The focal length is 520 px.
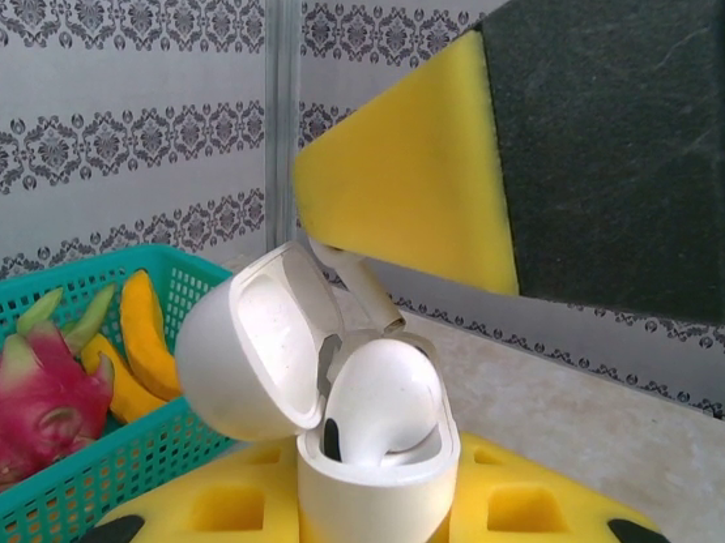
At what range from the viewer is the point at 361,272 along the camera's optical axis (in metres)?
0.096

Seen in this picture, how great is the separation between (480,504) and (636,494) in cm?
45.5

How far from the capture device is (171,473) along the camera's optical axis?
0.390 m

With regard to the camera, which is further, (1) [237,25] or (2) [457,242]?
(1) [237,25]

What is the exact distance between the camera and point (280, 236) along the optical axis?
33.82 inches

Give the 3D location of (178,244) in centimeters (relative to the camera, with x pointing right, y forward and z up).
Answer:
(-25.3, 70.9, 3.7)

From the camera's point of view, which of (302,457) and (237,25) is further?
(237,25)

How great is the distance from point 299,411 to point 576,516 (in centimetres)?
3.6

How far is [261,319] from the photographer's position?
2.66 inches

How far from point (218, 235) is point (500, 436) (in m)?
0.494

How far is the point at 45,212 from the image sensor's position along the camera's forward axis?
21.29 inches

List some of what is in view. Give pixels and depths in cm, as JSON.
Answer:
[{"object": "lid", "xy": [248, 363], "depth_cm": 5.6}, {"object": "whitish earbud", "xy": [382, 396], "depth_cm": 6.3}, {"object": "white charging case", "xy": [376, 494], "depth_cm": 5.7}]

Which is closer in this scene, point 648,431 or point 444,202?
point 444,202

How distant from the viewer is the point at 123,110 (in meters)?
0.586

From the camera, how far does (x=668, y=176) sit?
63mm

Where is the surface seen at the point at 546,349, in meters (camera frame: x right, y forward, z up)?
(0.251, 0.694, -0.106)

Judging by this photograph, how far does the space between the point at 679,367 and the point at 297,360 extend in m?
0.675

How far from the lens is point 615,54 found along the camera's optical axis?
6.0 cm
